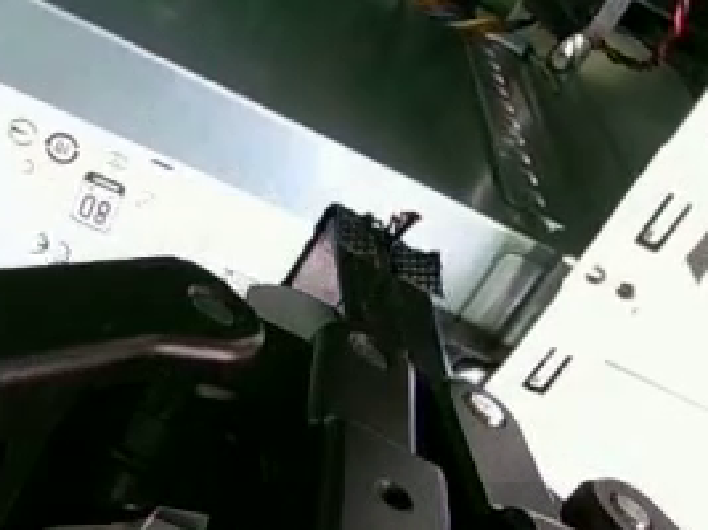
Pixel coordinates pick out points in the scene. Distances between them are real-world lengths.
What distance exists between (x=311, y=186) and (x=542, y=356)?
5.7 centimetres

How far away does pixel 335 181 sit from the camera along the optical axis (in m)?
0.21

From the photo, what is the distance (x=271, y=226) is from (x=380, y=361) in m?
0.09

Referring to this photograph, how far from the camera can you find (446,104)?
0.26 m

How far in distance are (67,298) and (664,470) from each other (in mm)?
384

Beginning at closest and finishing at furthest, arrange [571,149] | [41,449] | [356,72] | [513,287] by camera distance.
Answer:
[41,449] < [513,287] < [356,72] < [571,149]

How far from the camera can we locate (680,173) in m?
0.19

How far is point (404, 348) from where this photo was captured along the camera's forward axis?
0.13 meters

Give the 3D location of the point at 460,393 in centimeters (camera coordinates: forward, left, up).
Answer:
(12.8, -1.3, -1.6)

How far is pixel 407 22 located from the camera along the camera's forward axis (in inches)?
11.90

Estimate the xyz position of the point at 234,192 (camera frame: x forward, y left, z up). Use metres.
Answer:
(0.209, 0.024, 0.014)

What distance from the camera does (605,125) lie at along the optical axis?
263 millimetres

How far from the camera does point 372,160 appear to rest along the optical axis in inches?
8.13

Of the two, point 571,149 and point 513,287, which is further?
point 571,149

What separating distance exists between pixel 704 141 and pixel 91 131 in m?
0.11

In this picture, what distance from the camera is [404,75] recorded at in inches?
10.28

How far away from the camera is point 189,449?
0.11 metres

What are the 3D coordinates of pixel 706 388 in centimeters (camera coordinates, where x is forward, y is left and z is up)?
(42.0, -13.9, -4.9)

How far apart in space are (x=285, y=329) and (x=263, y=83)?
0.312 feet

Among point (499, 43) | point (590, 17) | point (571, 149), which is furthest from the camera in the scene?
point (499, 43)

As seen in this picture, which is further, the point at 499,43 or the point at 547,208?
the point at 499,43
